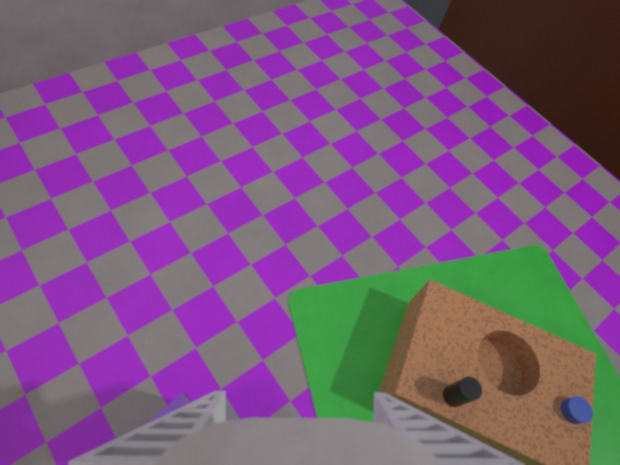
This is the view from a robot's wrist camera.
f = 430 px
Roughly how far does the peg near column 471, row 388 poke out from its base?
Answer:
1.0 inches
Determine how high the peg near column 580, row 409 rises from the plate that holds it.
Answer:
0.3 inches
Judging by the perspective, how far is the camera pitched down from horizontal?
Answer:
58°
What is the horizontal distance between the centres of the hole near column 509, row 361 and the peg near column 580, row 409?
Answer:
1.8 inches
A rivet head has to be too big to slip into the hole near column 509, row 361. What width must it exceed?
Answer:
1.6 inches
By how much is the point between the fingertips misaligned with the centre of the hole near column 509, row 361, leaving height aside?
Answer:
6.1 inches
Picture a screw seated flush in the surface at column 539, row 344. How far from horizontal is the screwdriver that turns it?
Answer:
90°
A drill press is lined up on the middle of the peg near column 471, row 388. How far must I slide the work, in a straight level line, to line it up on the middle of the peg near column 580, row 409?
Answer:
3.0 inches
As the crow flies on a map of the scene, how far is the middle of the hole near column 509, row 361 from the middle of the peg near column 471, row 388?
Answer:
1.9 inches
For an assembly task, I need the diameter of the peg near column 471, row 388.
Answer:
0.5 inches
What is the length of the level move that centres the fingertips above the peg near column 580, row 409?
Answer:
7.2 inches
